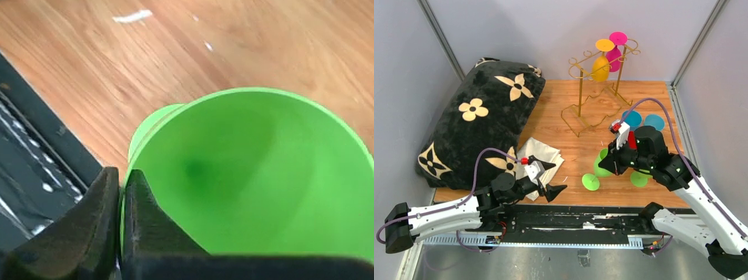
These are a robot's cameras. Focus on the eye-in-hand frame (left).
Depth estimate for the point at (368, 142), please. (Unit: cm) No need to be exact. It's about 34 cm away.
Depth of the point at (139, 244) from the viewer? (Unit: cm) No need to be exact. It's 8 cm away.
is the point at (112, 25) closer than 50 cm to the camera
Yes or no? Yes.
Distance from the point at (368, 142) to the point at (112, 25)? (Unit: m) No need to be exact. They're about 0.23 m apart.
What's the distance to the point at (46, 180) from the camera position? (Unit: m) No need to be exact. 0.38 m from the camera.
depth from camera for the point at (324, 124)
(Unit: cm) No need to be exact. Depth: 14 cm.
